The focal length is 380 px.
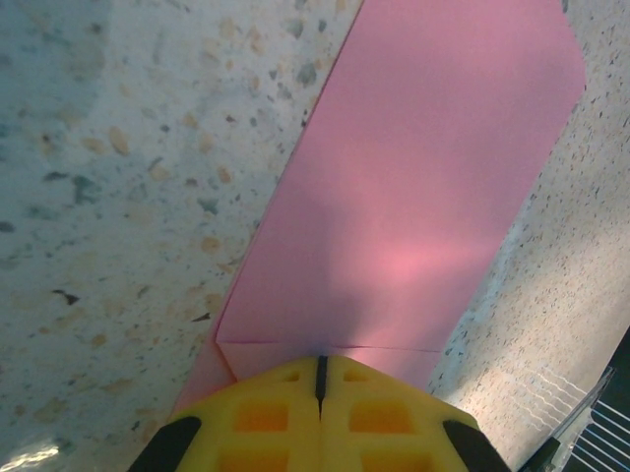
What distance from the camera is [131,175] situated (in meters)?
0.050

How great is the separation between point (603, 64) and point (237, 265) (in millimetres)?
141

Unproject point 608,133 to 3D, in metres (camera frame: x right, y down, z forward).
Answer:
(0.122, -0.043, 0.158)

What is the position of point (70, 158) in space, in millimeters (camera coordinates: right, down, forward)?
(-29, -9, 45)

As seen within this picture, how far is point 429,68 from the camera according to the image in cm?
7.7

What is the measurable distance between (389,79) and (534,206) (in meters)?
0.096

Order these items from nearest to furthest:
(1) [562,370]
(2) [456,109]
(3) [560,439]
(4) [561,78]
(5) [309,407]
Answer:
(5) [309,407] < (2) [456,109] < (4) [561,78] < (1) [562,370] < (3) [560,439]

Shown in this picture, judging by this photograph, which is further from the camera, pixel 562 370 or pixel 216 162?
pixel 562 370

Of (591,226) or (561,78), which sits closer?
(561,78)

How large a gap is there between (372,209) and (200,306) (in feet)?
0.134

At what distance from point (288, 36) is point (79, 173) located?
0.035m

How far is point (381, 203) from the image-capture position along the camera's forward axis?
0.084m

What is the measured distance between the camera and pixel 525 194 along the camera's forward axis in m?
0.130

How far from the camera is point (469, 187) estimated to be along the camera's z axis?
0.105 metres

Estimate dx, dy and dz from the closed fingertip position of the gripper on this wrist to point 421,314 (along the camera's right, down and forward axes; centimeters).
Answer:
(3.1, -1.0, 2.4)

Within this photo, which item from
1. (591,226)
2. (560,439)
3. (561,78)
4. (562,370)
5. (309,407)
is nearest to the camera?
(309,407)

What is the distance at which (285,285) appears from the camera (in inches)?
3.00

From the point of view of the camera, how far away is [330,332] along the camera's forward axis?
9.1 cm

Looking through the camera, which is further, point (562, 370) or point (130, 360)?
point (562, 370)

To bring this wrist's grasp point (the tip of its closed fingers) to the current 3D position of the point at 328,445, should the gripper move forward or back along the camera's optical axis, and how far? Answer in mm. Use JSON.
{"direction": "back", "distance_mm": 36}

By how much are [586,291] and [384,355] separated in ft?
0.693

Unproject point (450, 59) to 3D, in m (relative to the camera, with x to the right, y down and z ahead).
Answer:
(0.028, -0.037, 0.080)

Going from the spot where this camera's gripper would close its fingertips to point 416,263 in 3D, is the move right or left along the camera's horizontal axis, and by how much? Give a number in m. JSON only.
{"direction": "right", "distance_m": 0.026}

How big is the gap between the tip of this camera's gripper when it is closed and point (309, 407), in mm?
27

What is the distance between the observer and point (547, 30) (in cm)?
9.9

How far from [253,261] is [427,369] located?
0.095 meters

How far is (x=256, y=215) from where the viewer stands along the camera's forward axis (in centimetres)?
6.5
